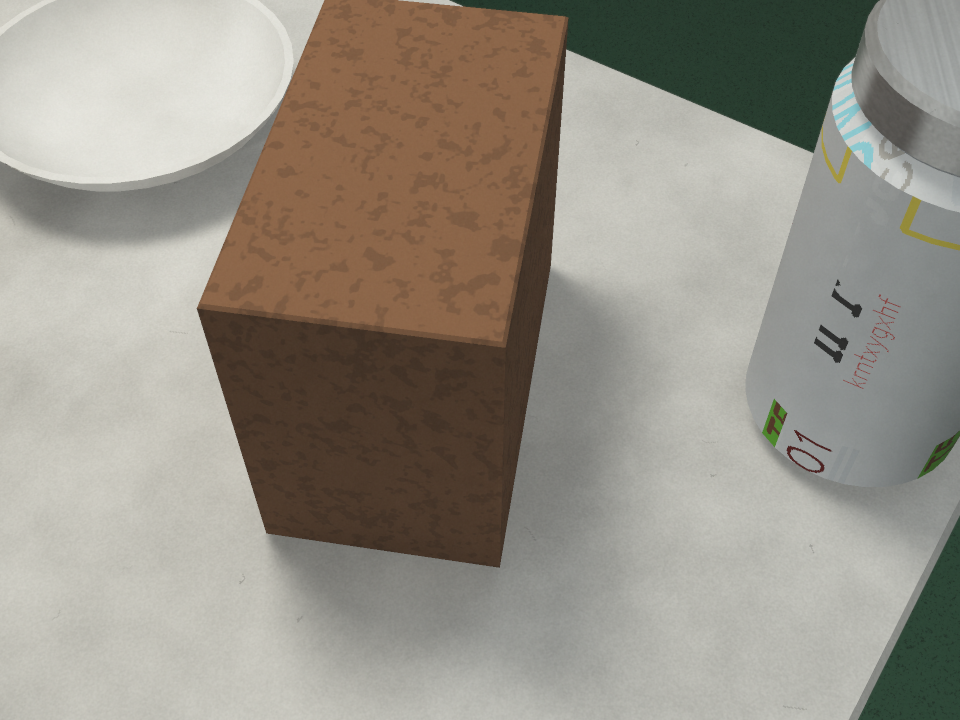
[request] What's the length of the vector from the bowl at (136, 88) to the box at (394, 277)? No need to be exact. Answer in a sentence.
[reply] It's about 9 inches.
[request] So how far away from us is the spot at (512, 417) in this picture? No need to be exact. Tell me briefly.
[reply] Somewhere near 11 inches.
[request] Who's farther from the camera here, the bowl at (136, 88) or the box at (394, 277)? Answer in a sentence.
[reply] The farther one is the bowl.
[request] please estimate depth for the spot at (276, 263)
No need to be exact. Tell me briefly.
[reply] Around 9 inches.
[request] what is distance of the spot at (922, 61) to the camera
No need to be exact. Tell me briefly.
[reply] Maybe 9 inches.
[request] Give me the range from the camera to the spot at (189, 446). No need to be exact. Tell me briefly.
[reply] 13 inches.
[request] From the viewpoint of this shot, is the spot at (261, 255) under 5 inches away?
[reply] no
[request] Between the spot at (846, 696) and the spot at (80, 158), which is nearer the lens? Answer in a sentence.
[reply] The spot at (846, 696) is in front.
